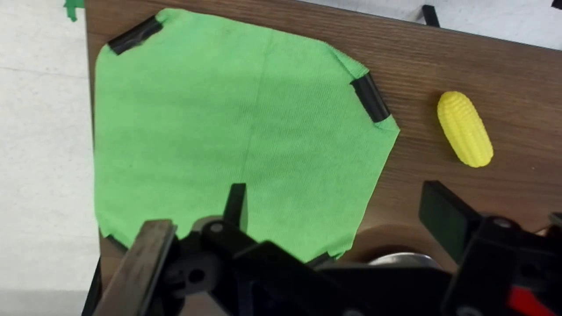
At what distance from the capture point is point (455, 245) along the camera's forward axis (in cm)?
13.2

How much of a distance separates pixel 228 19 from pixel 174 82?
7.3cm

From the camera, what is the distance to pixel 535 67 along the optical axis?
29.8 cm

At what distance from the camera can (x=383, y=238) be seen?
37.7 cm

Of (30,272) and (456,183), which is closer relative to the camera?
(456,183)

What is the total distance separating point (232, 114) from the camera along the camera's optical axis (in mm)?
300

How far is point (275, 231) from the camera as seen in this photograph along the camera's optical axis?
359 millimetres

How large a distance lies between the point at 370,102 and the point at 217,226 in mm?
217

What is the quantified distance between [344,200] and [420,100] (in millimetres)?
125

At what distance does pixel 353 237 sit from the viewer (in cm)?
36.7

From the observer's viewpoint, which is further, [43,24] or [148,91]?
[43,24]

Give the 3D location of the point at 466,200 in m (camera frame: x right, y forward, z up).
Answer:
(0.204, 0.360, -0.046)

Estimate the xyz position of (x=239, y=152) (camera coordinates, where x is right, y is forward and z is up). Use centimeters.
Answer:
(-4.2, 31.7, 0.7)

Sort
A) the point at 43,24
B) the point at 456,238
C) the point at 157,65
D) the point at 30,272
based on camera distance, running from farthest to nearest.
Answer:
1. the point at 30,272
2. the point at 43,24
3. the point at 157,65
4. the point at 456,238

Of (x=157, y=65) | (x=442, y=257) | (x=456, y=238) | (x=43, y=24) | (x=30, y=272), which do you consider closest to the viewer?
(x=456, y=238)

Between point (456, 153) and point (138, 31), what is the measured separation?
305mm

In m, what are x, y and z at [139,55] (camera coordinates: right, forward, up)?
(-0.122, 0.275, 0.088)

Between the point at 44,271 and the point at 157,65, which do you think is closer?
the point at 157,65

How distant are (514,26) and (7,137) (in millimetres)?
1616

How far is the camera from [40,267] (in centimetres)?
127.6

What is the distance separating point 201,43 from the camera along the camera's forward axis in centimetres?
27.3

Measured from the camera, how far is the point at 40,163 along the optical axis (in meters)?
1.074

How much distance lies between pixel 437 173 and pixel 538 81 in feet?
0.403
